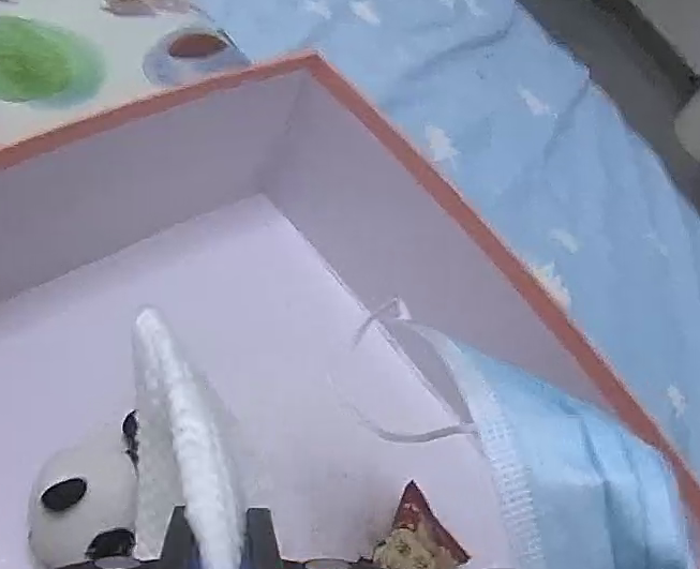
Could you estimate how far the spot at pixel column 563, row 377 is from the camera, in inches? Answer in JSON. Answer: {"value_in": 15.5}
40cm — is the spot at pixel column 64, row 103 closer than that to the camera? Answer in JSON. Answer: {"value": false}
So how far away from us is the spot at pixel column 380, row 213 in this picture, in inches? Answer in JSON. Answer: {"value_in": 17.5}
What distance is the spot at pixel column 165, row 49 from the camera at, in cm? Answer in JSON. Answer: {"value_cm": 55.1}
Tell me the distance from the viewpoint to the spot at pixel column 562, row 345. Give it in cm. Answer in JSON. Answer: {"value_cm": 38.8}
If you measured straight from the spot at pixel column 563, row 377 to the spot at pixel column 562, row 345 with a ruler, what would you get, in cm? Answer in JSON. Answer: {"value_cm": 1.7}
